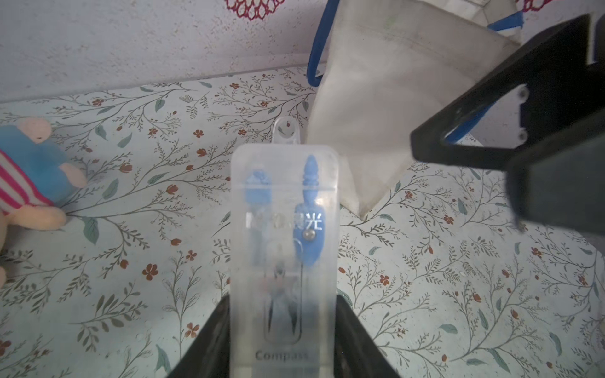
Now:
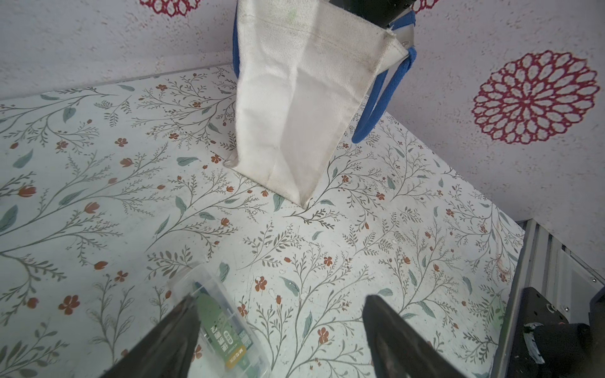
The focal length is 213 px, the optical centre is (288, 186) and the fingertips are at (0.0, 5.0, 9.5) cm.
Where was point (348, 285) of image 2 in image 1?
[406, 311]
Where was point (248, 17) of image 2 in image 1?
[344, 22]
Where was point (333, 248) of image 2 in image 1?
[391, 268]
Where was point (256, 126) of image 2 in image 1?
[328, 129]
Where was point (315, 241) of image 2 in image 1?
[372, 256]
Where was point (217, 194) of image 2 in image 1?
[278, 193]
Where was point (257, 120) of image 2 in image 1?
[330, 123]
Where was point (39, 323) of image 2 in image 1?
[128, 282]
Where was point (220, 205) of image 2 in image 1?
[278, 204]
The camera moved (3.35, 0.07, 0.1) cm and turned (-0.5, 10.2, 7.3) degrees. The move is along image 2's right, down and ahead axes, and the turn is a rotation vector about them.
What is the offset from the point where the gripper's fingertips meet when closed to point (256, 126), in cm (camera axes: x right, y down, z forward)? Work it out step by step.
In image 1: (328, 129)
Lens distortion: small
Without the rotation = (328, 129) rotated by (0.5, -10.2, -7.3) degrees = (282, 126)
Parallax in x = 282 - 256 = 26 px
Pixels from centre = 282 - 288 = -6 px
Depth = (focal length × move right - pixels from centre × move ahead) / parallax = (213 × 3.35 - (-6) × 0.1) / 26 = (713.55 - (-0.6)) / 26 = 714.15 / 26 = 27.5 cm
Right of the camera ≈ -4.2 cm
Down from the camera ≈ -7.3 cm
From the fingertips = (right, down, depth) - fingertips = (-4.2, -7.3, 27.5) - (0.0, 5.0, 9.5) = (-4.2, -12.3, 18.0) cm
Between the fingers? no
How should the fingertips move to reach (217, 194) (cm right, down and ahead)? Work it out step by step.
In image 1: (278, 193)
Lens distortion: small
Without the rotation = (278, 193) rotated by (0.5, -10.2, -7.3) degrees = (240, 195)
Parallax in x = 240 - 217 = 23 px
Pixels from centre = 240 - 288 = -48 px
Depth = (focal length × move right - pixels from centre × move ahead) / parallax = (213 × 3.35 - (-48) × 0.1) / 23 = (713.55 - (-4.8)) / 23 = 718.35 / 23 = 31.2 cm
Right of the camera = (x - centre x) × depth / focal length = (217 - 288) × 31.2 / 213 = -10.4 cm
Down from the camera = (y - centre y) × depth / focal length = (194 - 186) × 31.2 / 213 = 1.2 cm
From the fingertips = (right, down, depth) - fingertips = (-10.4, 1.2, 31.2) - (0.0, 5.0, 9.5) = (-10.4, -3.8, 21.7) cm
Between the fingers? no
